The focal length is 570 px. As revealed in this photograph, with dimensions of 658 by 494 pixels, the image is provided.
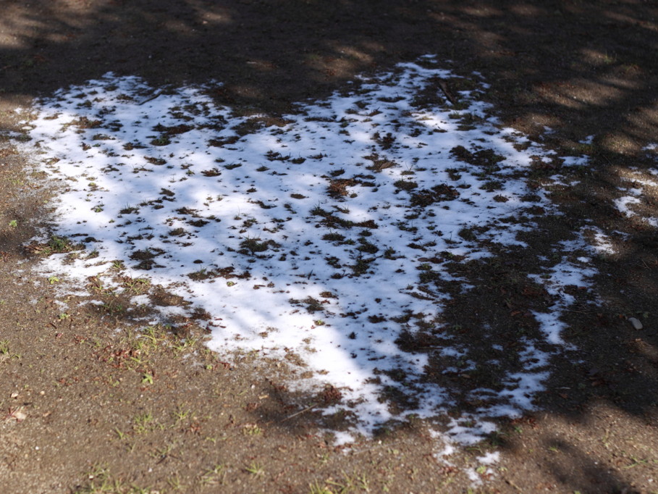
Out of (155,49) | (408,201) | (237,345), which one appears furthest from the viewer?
(155,49)

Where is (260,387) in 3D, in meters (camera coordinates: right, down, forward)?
(-0.58, 1.19, 4.79)

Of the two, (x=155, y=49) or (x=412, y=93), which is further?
(x=155, y=49)

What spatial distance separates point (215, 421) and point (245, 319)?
1318 millimetres

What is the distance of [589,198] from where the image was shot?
749 centimetres

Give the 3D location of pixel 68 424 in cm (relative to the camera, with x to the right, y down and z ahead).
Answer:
(-202, 138, 438)

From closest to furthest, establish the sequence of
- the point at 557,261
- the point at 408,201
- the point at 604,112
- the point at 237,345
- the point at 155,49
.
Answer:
the point at 237,345 → the point at 557,261 → the point at 408,201 → the point at 604,112 → the point at 155,49

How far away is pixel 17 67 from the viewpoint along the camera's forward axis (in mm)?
11671

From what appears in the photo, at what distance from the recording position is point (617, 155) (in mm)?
8416

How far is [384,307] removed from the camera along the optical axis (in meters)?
5.77

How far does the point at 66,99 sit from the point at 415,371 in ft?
29.1

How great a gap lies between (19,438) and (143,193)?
13.8 feet

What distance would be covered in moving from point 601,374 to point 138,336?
4.14 metres

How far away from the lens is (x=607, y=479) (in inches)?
156

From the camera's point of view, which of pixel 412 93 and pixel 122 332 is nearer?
pixel 122 332

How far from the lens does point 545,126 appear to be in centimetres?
922

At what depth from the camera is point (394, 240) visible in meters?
6.87

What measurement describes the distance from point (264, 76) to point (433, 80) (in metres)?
3.29

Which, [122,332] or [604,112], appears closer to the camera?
[122,332]

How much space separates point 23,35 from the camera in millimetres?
12865

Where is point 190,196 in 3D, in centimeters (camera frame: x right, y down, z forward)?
(-190, -69, 779)

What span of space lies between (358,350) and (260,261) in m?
1.83

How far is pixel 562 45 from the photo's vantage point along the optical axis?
11.9 metres
